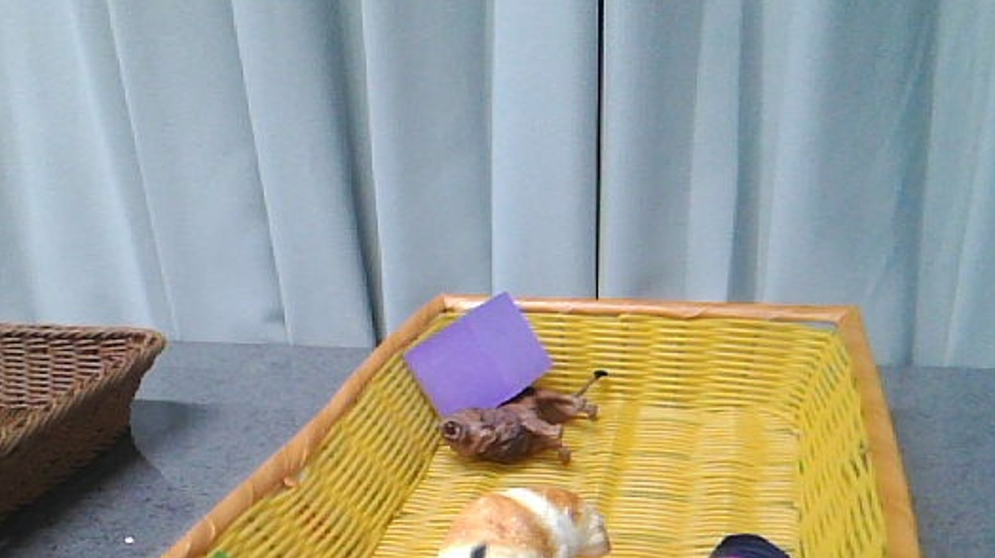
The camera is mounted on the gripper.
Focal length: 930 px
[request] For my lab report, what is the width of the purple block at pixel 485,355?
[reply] roughly 0.078 m
